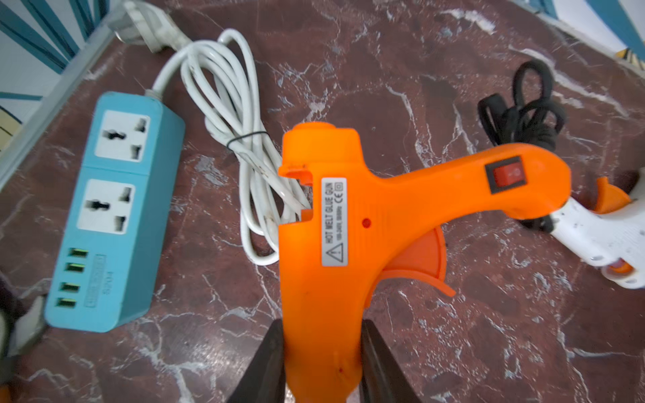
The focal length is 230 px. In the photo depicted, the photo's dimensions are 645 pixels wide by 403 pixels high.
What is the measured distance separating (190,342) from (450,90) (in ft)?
1.012

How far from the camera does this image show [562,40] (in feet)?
0.749

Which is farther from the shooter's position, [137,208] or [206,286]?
[206,286]

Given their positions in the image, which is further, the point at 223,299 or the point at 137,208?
the point at 223,299

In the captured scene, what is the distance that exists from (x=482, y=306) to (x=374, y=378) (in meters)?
0.183

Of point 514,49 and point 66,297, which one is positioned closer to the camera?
point 66,297

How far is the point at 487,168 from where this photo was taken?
0.082 m

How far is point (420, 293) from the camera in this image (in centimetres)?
19.3

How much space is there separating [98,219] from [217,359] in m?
0.132

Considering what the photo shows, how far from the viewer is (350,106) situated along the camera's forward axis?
21.0 cm

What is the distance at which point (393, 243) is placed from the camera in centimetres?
7.7

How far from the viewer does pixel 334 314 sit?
0.075 m

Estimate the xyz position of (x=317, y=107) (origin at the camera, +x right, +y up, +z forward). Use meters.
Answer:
(-0.005, 0.080, 0.208)

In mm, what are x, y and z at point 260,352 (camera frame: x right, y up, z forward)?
(-19, -43, 68)

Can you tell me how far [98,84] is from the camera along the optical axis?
0.662 feet

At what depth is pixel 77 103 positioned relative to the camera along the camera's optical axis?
0.199m

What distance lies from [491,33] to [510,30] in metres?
0.021

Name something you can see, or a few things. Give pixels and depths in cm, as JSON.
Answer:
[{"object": "orange hot melt glue gun", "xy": [332, 227], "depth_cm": 7.6}]
